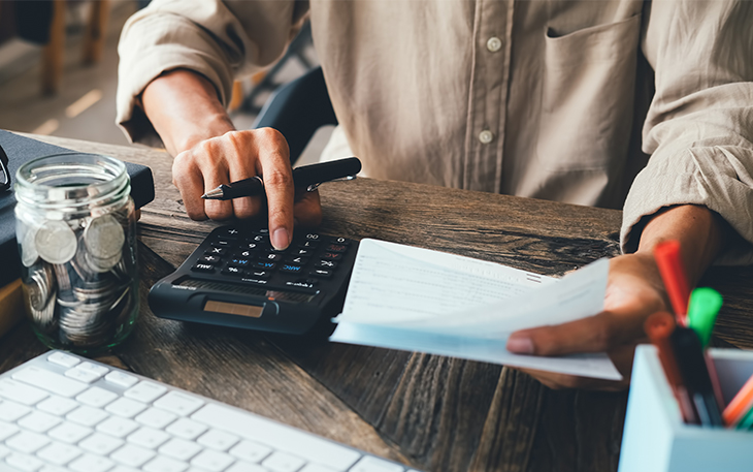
<question>Find the real distance, not the image one, between the red marker located at column 668, row 360 and the black object on desk located at column 258, row 281. Give it in inches. Digits only.</question>
<answer>13</answer>
<question>Check which of the glass jar located at column 76, row 250 and the point at column 466, row 84 is farther from the camera.</question>
<answer>point at column 466, row 84</answer>
<question>What's the depth of the red marker located at column 668, row 360 in this frame (inches)? Digits only.</question>
<answer>18</answer>
<question>The black object on desk located at column 258, row 281 or the point at column 210, row 214: which one is nearer the camera?</question>
<answer>black object on desk located at column 258, row 281</answer>
<question>From this vantage point, how far off is the point at column 294, row 294 (inches)? Digits only.</question>
<answer>27</answer>
<question>Please tell me the depth of the black pen located at column 298, row 178 as seen from the camera. Give it in inches. Digits only.</question>
<answer>33</answer>
<question>how far away is the point at column 458, row 366 from the camera in this shot
Give it in inches. Digits only.</question>
<answer>26</answer>
<question>The point at column 466, row 84 from the black pen located at column 298, row 178, distance (inches)? Digits only.</question>
<answer>13</answer>
